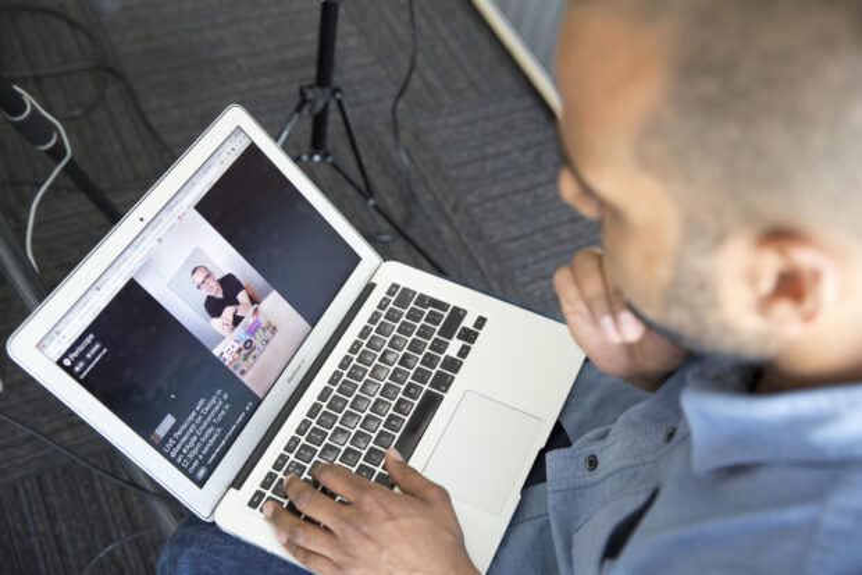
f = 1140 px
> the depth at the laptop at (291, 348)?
46.9 in
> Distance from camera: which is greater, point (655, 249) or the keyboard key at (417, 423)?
the keyboard key at (417, 423)
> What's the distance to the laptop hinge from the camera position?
46.9 in
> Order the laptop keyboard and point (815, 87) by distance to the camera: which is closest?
point (815, 87)
